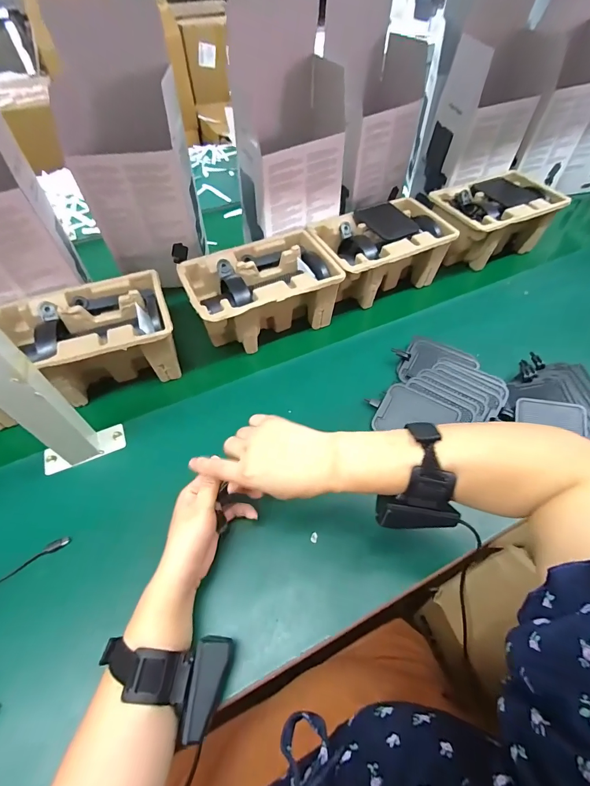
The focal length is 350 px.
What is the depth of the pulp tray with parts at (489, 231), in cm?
69.8
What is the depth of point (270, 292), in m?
0.519
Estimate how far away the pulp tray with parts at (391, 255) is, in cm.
63.4
